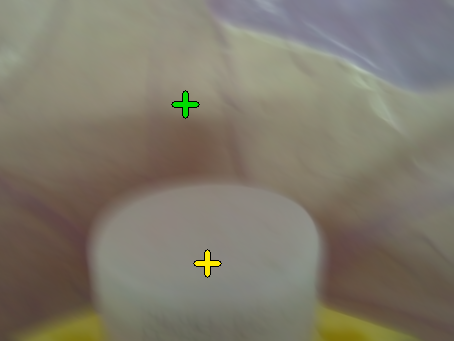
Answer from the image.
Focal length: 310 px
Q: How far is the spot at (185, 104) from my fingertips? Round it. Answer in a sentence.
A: The gap between the jaw tips and the spot at (185, 104) is about 9 centimeters.
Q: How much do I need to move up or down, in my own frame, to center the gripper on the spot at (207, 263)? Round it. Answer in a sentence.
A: Seen from the wrist camera, the spot at (207, 263) sits off the gripper axis vertically, at 4 centimeters up.
